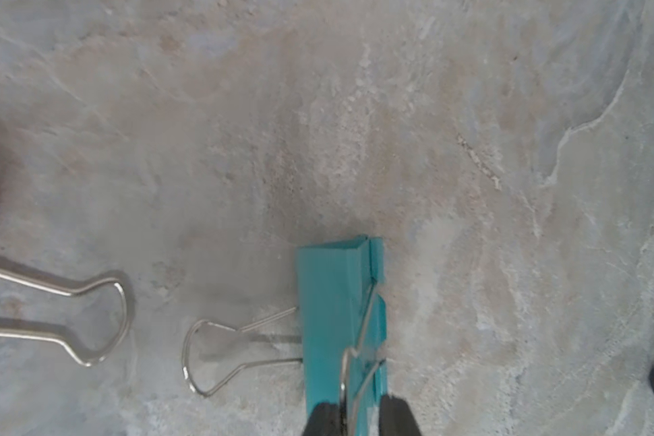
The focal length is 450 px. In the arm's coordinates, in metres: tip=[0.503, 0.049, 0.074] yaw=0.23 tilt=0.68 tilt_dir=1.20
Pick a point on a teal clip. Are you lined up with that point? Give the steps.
Teal clip: at (339, 314)
Where the gripper would land if lowered vertically: (303, 359)
Gap right in the picture ≈ 0.008 m
Gap up in the picture ≈ 0.012 m
Picture right, in the arm's axes = (cos(yaw), sin(yaw)) = (cos(0.23), sin(0.23)) = (0.974, 0.228)
Picture up, in the arm's axes = (-sin(yaw), cos(yaw)) = (-0.228, 0.974)
Move = gap right * picture right + gap up * picture up = 0.008 * (0.974, 0.228) + 0.012 * (-0.228, 0.974) = (0.005, 0.014) m
Target = tip + move = (0.503, 0.049) + (0.005, 0.014) = (0.508, 0.063) m
Distance to move = sqrt(0.005^2 + 0.014^2) = 0.015 m
Lined up (within 0.02 m)? 0.015 < 0.02, so yes
